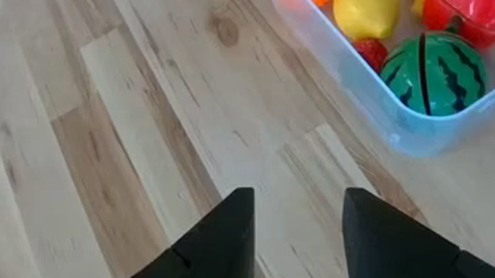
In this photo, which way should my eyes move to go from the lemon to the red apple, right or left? right
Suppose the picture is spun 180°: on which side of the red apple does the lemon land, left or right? right
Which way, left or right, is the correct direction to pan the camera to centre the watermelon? right
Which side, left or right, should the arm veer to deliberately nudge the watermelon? right
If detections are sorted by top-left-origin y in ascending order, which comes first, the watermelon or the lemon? the lemon
